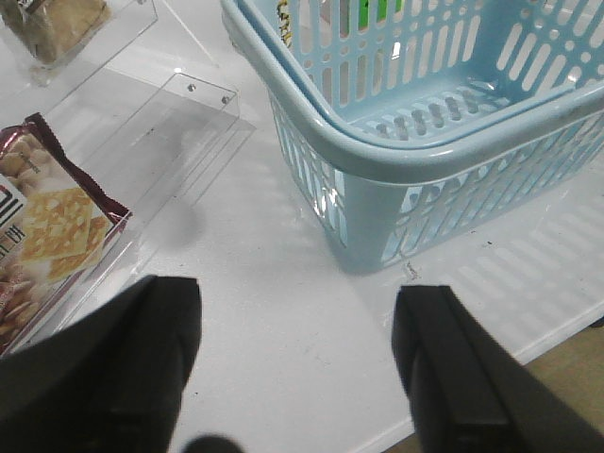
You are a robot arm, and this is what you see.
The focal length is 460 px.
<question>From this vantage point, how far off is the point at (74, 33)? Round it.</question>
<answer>Approximately 39 centimetres.</answer>
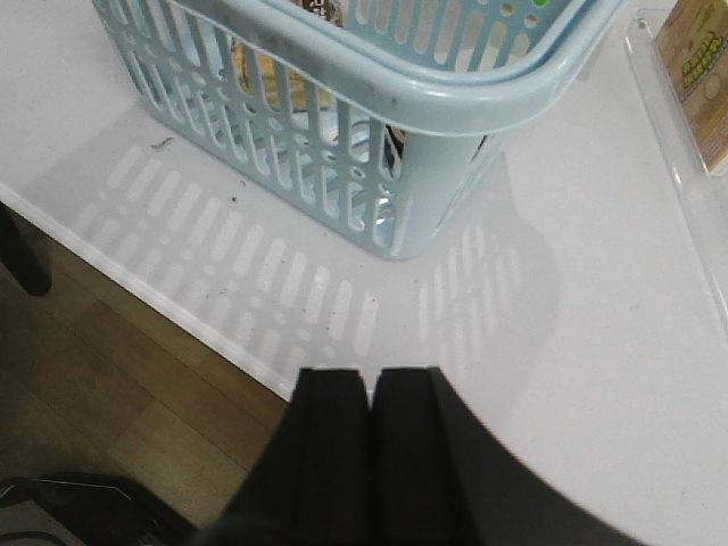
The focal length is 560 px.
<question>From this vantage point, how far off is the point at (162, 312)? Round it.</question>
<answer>Approximately 36 centimetres.</answer>
